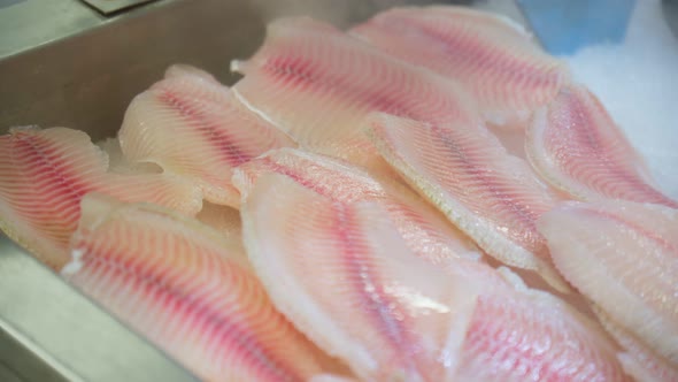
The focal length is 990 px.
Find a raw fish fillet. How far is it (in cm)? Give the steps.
Position in the image: (367, 188)
Edges: (263, 155), (479, 252)
Size in the image = √((479 - 263)² + (252 - 155)²) = 237 px
True size ≈ 14.0 cm
Distance from the camera = focal length × true size / size in the image = 990 × 14.0 / 237 = 58.5 cm
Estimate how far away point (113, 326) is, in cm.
48.6
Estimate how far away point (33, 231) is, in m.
0.563
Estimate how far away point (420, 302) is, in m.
0.517
